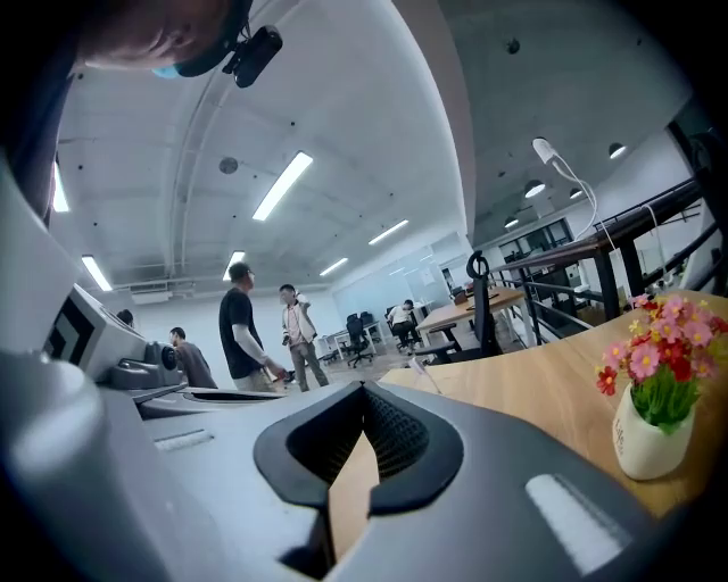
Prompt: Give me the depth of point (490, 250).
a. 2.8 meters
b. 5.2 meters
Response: b.

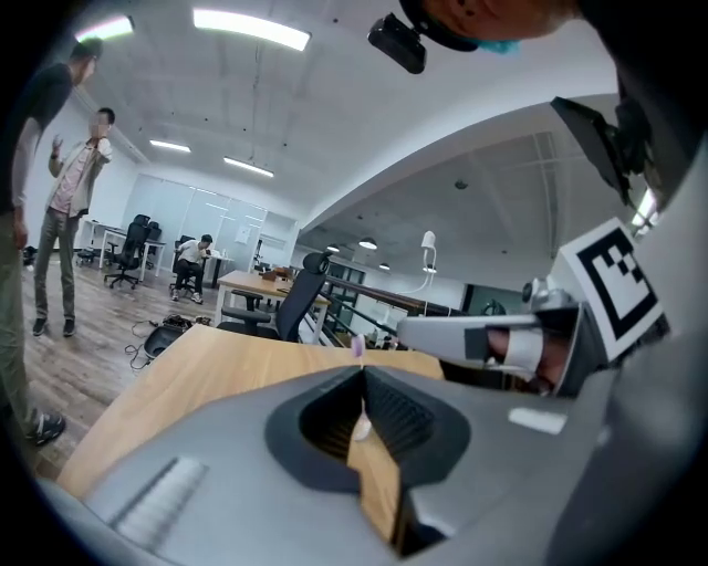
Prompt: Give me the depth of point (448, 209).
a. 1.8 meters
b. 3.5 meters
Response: b.

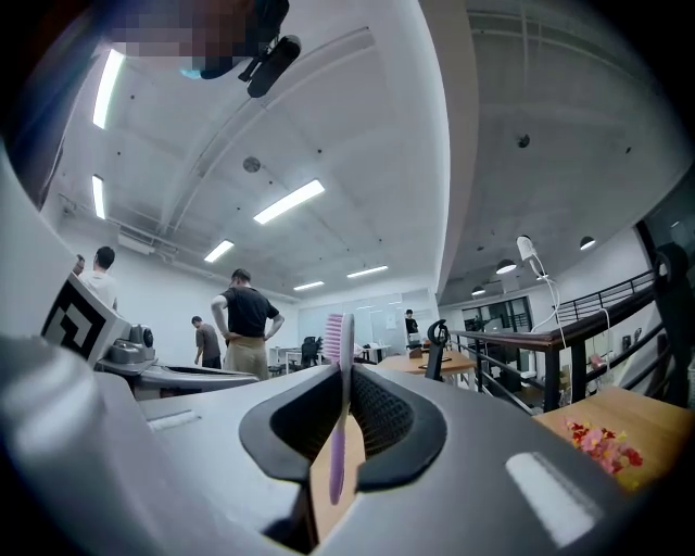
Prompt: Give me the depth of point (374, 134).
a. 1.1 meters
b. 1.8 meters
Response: b.

